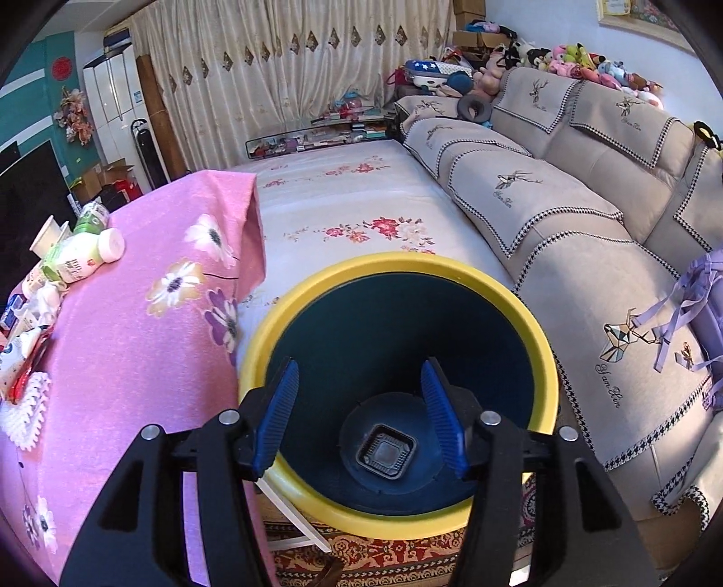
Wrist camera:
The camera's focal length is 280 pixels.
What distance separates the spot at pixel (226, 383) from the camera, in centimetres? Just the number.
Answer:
17
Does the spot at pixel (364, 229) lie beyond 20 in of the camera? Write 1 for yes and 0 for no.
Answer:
1
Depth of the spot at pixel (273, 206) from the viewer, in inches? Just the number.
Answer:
55
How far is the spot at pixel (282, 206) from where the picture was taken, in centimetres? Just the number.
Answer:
139
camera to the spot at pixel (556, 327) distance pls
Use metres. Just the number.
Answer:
0.59
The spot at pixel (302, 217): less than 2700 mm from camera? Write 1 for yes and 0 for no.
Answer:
1
